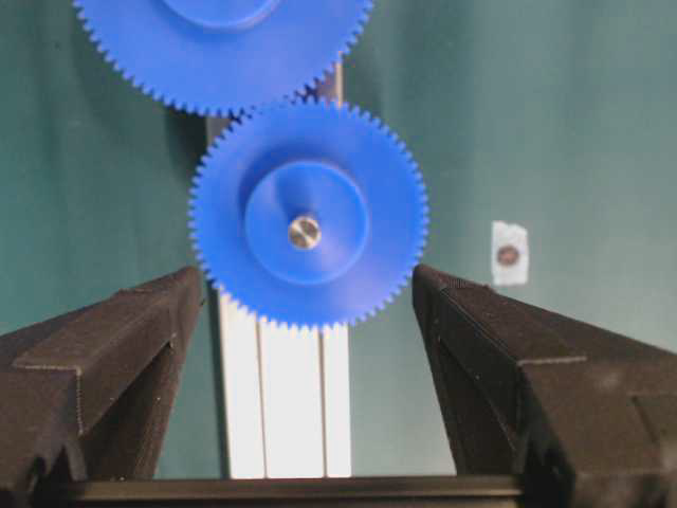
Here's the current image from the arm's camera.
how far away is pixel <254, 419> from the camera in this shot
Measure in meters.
~0.338 m
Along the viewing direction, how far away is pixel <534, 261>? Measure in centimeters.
~34.0 cm
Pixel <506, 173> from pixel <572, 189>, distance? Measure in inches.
~1.3 in
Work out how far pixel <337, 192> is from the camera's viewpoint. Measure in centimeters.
~26.3 cm
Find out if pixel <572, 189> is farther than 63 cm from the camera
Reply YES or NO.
NO
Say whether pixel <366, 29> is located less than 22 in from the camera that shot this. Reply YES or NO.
YES
